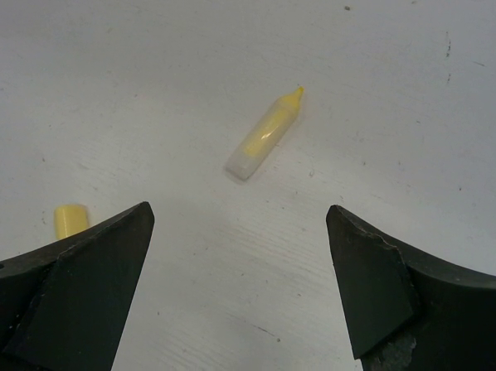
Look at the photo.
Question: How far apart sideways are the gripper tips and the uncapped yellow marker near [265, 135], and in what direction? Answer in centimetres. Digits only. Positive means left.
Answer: -1.6

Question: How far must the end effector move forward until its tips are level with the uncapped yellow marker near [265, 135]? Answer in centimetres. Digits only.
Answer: 12.1

